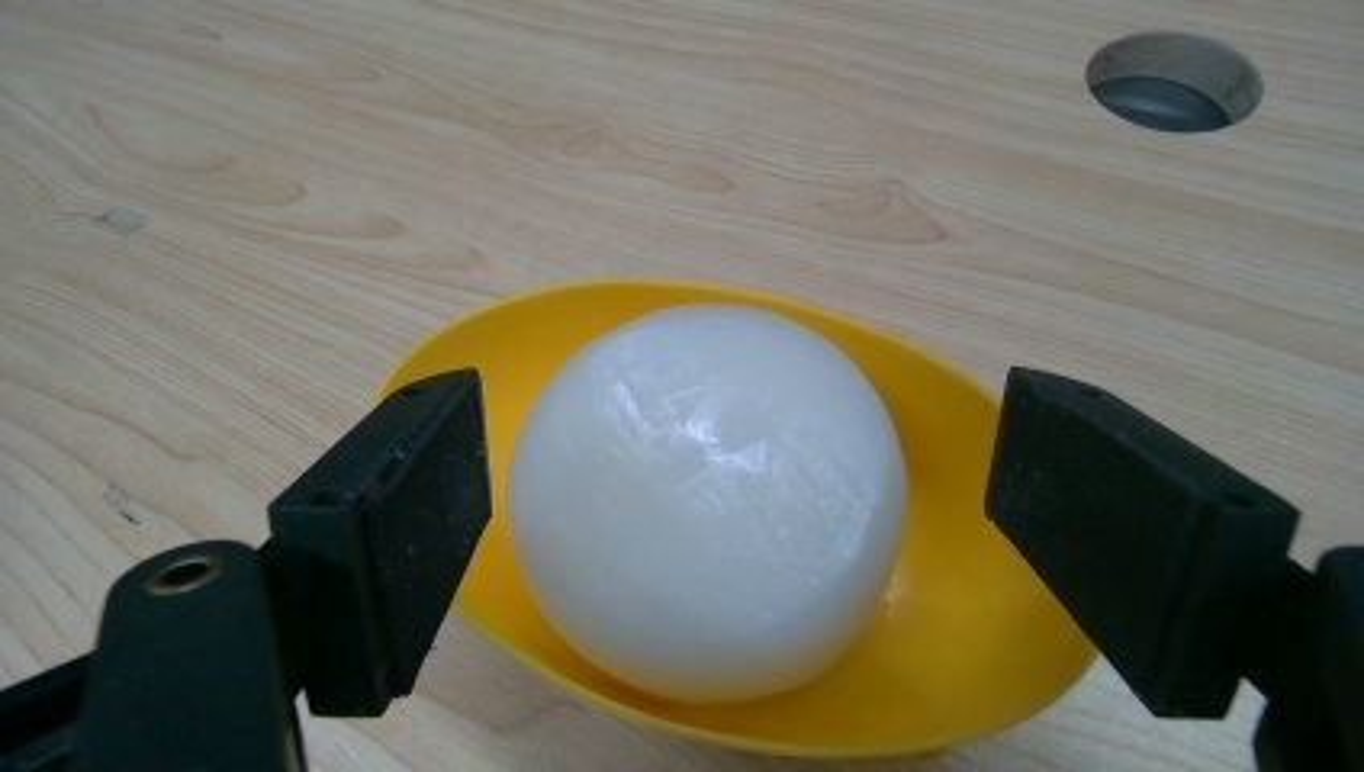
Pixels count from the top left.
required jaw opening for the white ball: 0.061 metres
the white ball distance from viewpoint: 0.102 metres
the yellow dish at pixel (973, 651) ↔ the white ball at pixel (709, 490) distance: 0.049 metres
